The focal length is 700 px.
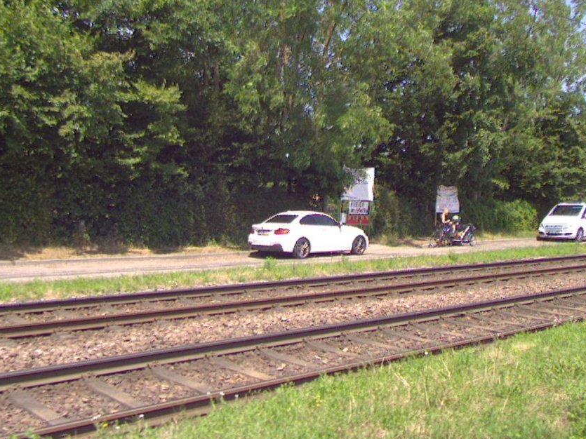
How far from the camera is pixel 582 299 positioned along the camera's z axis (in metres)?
12.8

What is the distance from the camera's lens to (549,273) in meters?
16.7

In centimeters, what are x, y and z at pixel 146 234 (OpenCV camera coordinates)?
(-461, 46, 2155)

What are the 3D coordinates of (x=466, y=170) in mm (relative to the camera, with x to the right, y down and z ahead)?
(7403, -2055, 30714)

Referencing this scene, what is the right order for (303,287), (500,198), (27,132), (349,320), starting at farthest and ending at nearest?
(500,198), (27,132), (303,287), (349,320)

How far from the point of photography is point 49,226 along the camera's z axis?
19491mm

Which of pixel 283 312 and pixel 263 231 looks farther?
pixel 263 231

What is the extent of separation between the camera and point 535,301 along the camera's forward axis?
12350mm

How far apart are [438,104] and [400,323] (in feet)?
75.2

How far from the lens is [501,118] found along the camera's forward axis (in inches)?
1446

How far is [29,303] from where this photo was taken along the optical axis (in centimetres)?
954

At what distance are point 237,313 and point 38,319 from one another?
277 cm

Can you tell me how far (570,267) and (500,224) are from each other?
61.6ft

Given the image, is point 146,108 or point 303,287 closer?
point 303,287

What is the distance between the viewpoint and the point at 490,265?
18.0 metres

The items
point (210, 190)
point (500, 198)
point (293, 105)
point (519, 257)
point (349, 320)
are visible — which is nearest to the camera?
point (349, 320)

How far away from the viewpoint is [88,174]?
20600mm

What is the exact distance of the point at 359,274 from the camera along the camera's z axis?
47.7ft

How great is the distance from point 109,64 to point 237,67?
4.37 meters

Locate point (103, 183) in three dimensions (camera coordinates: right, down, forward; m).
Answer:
(-6.07, -1.10, 21.84)

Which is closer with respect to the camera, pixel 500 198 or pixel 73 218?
pixel 73 218

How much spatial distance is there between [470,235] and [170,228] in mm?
13847

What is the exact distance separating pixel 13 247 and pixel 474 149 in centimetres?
2110
